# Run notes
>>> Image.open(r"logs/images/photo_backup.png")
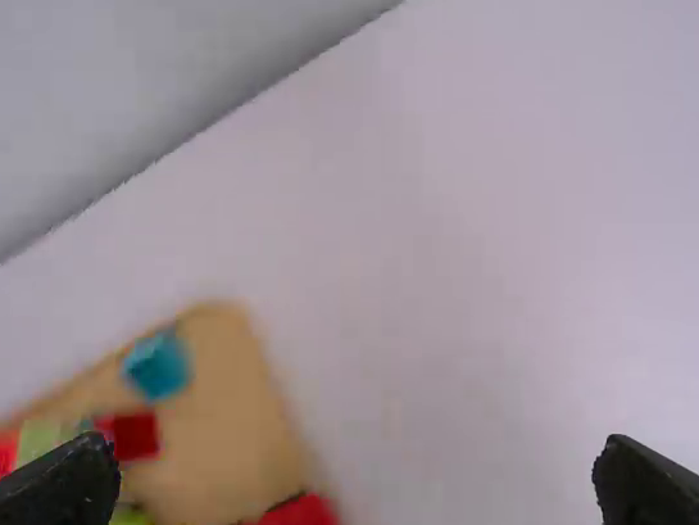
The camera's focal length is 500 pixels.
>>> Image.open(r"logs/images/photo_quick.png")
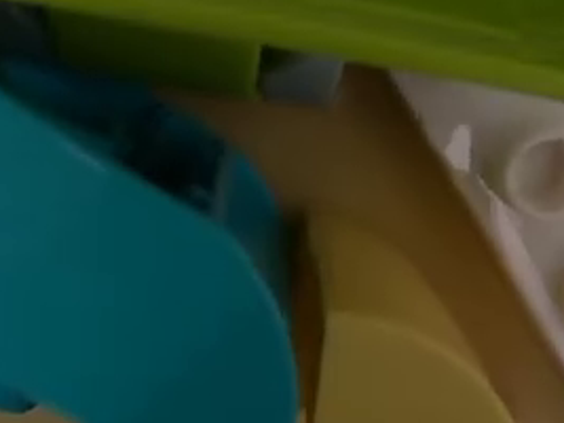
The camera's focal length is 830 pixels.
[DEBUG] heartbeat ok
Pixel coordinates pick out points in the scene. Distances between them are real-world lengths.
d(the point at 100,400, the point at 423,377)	27 millimeters
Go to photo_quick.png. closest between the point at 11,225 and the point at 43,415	The point at 11,225
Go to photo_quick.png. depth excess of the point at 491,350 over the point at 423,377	26 millimeters
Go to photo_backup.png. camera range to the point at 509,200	311 millimeters
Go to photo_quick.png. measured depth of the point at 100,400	68 millimeters
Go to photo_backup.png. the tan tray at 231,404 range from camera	323 millimeters
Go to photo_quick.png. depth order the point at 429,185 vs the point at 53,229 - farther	The point at 429,185
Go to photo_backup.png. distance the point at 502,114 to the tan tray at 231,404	258 millimeters
